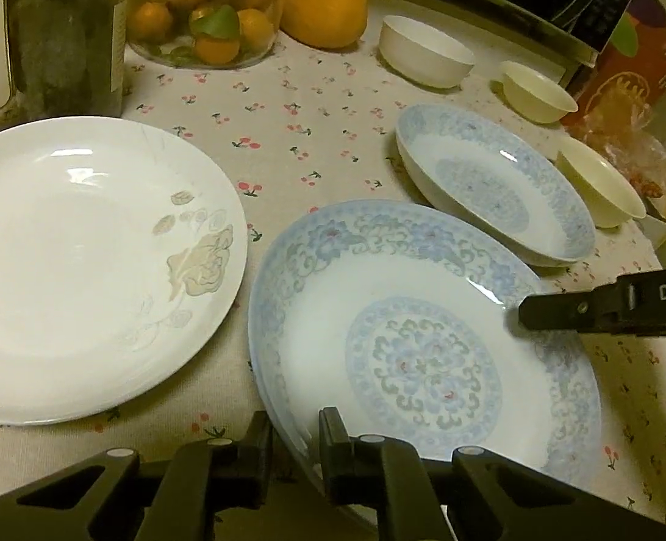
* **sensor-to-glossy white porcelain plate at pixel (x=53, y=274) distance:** 17 cm
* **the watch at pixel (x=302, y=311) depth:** not visible
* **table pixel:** (x=298, y=144)
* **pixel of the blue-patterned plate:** (x=426, y=340)
